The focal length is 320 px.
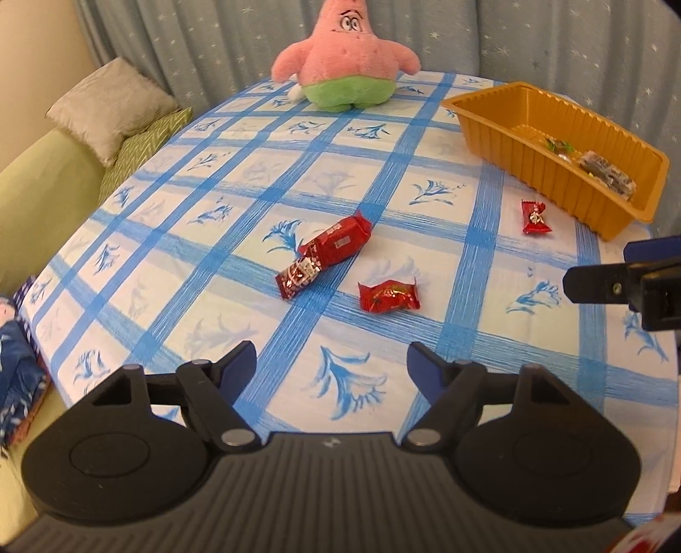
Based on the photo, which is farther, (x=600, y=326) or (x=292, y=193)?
(x=292, y=193)

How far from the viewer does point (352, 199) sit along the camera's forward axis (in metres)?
0.333

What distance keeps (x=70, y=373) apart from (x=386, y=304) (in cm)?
32.6

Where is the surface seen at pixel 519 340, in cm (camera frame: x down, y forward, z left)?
(5.3, 19.9, -13.8)

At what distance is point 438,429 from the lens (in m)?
0.061

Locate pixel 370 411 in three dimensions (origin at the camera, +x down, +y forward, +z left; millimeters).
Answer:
(92, 190, -25)

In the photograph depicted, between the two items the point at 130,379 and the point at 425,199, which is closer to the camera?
the point at 130,379

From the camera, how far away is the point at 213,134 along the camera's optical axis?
1.718ft

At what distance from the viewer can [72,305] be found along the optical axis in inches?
11.81

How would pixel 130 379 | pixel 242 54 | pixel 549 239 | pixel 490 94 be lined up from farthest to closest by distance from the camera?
pixel 242 54 → pixel 490 94 → pixel 549 239 → pixel 130 379

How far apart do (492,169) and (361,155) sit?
0.166m

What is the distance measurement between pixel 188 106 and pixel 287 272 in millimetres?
1181

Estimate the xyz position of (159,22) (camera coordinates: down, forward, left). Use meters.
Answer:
(-0.926, 0.783, 0.643)

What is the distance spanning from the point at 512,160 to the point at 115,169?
45.67 inches

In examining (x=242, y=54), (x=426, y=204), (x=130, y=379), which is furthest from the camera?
(x=242, y=54)

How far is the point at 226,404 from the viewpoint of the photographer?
72 millimetres

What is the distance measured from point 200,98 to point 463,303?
1240 mm

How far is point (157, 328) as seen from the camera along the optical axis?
0.261 meters

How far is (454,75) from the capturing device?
0.586m

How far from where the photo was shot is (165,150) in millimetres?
531

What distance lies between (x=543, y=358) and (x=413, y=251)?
0.144m

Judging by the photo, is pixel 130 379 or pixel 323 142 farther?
pixel 323 142

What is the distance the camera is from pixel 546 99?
343 millimetres
